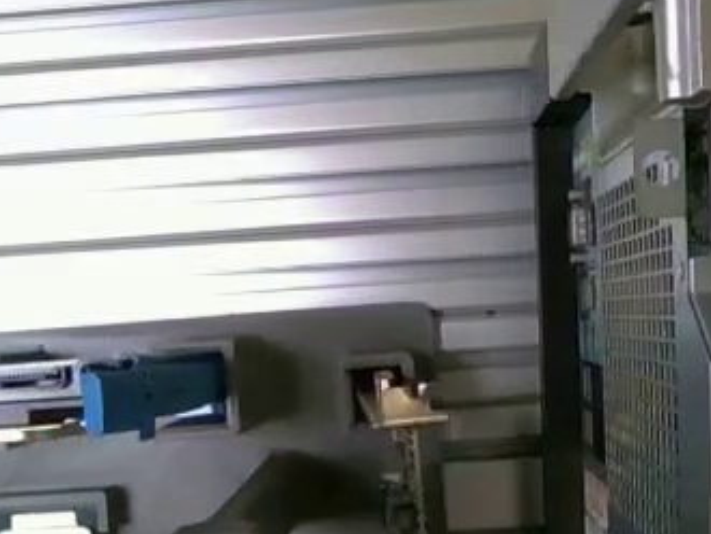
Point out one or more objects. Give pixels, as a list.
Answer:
- holder (270,517)

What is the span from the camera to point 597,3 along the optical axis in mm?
235

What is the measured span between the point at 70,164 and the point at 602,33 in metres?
0.23

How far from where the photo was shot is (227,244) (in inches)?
14.43

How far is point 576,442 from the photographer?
33.4 cm

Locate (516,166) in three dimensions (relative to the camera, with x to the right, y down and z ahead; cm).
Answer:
(6.7, -4.1, 36.0)

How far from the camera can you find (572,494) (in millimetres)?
333

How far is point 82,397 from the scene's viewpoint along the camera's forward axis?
20.2cm

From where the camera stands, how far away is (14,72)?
0.38m

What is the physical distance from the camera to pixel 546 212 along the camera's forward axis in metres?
0.34

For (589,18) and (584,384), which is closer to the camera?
(589,18)

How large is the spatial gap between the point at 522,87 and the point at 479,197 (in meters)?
0.05

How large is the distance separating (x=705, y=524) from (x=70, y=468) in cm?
26.4

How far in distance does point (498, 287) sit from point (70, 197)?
0.615ft

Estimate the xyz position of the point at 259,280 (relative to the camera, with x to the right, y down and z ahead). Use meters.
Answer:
(-0.041, 0.007, 0.365)

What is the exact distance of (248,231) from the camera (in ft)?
1.20

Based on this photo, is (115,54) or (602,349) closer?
(602,349)
